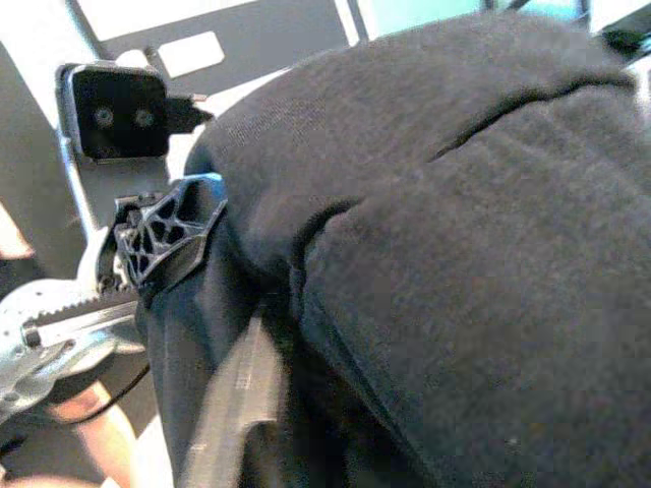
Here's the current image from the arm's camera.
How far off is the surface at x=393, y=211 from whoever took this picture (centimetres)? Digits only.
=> 6.2
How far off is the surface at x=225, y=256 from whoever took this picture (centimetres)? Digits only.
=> 9.4
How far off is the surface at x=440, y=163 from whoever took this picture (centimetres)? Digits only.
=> 6.3
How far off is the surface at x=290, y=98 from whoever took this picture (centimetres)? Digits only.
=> 7.9
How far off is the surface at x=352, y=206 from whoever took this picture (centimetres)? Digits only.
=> 6.4
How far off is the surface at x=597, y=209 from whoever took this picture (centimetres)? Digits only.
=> 5.9
